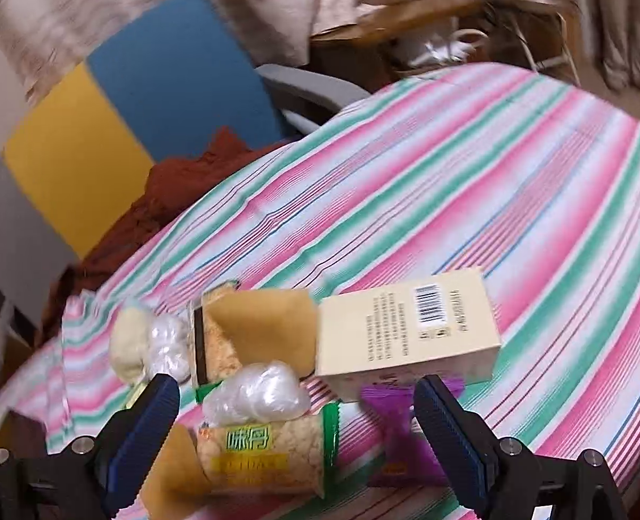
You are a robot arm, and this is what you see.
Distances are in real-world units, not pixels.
As the crow flies, the spot at pixel (417,306) to the spot at pixel (298,314) is 7.3 centimetres.
The photo places the spot at pixel (429,200) at a depth of 28.5 centimetres.
Measured from the camera, the spot at pixel (466,473) is 6.6 centimetres away.
Of the two, the spot at pixel (546,287) and the spot at pixel (144,61), the farther is the spot at pixel (144,61).
